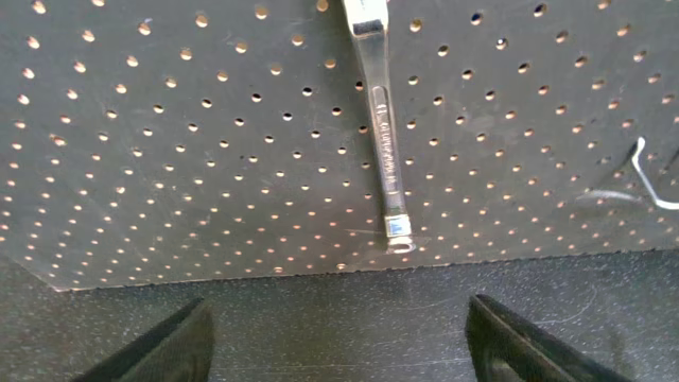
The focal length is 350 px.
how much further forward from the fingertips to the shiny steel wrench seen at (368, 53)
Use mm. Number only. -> 92
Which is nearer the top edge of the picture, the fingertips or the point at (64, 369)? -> The fingertips
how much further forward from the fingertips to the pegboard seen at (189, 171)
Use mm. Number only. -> 114
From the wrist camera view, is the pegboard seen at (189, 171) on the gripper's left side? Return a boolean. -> True
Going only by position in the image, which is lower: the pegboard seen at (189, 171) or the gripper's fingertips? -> The gripper's fingertips
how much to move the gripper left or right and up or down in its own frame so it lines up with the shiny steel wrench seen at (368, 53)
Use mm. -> right: 10 and up: 62
